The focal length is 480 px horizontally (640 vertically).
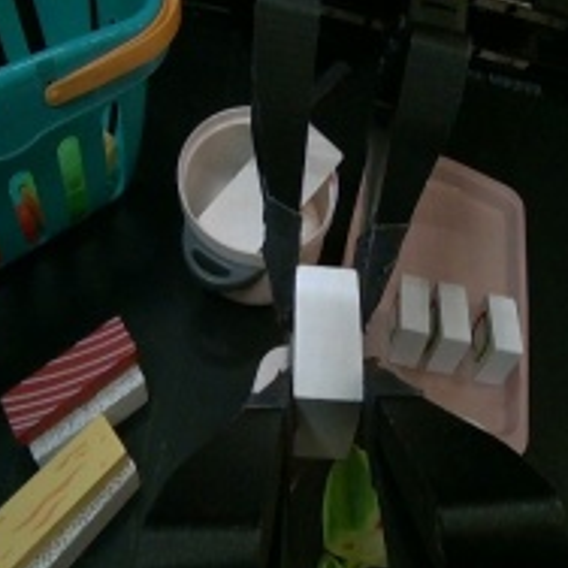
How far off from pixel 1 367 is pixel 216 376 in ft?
0.468

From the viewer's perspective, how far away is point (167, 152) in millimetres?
435

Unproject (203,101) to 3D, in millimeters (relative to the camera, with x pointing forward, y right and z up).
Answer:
(478, -79, 135)

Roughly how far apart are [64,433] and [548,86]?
0.584 m

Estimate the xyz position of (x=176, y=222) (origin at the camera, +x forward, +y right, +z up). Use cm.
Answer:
(39.8, -8.9, 3.8)

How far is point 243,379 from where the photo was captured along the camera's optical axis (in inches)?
13.20

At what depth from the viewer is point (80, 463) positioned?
0.265m

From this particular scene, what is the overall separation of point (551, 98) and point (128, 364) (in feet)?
1.734

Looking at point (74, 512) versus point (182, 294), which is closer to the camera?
point (74, 512)

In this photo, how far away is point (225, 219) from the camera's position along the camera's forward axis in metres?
0.353

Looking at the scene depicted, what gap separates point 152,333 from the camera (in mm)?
346

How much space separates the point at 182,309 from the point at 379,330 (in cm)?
15.0

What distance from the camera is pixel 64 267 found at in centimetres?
36.4

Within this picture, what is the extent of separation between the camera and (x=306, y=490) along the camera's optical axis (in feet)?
0.953

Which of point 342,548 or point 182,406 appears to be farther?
point 182,406

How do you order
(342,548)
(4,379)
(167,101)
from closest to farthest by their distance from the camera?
(342,548) < (4,379) < (167,101)

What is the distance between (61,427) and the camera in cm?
28.5
